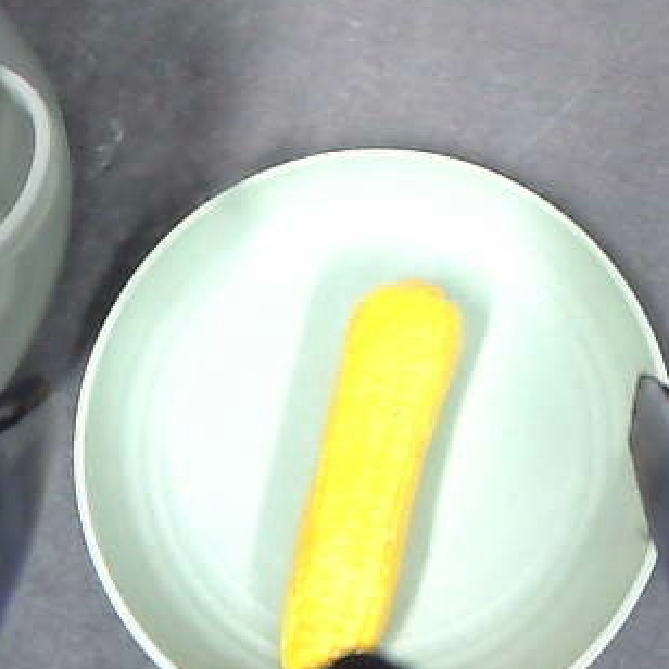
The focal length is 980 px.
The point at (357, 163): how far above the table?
Its height is 25 millimetres.
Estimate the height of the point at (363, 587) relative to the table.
It's 39 millimetres up.
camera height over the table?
It's 354 millimetres up.
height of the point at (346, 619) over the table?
Its height is 38 millimetres.
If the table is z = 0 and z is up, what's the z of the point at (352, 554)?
Its height is 40 millimetres.
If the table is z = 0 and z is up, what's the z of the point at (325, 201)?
Its height is 16 millimetres.
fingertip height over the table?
The drop is 222 millimetres.
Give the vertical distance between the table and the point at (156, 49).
Its height is 0 millimetres.
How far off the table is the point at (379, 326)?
It's 41 millimetres up.
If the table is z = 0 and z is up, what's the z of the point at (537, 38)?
Its height is 0 millimetres.
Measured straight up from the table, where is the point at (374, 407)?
Its height is 41 millimetres.
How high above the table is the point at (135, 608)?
It's 22 millimetres up.
